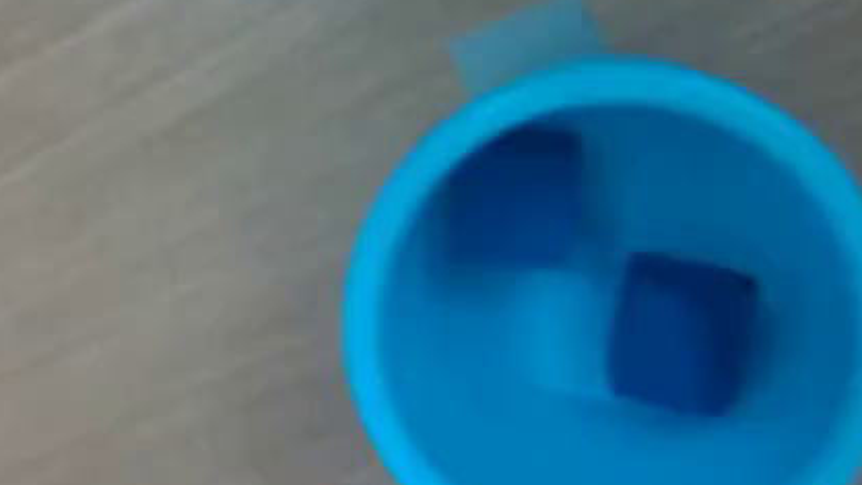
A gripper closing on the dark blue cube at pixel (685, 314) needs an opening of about 31 mm.
